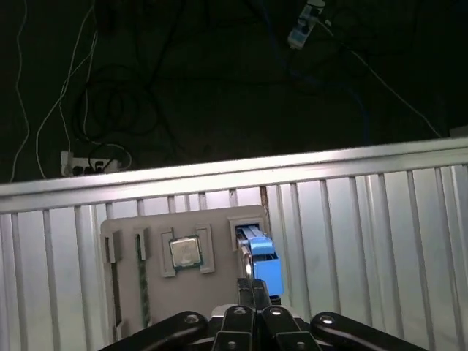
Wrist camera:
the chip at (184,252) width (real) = 0.034 m
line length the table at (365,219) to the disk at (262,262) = 0.226 m
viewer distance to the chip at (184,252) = 0.350 m
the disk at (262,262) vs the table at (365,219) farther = the table
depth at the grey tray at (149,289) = 0.357 m
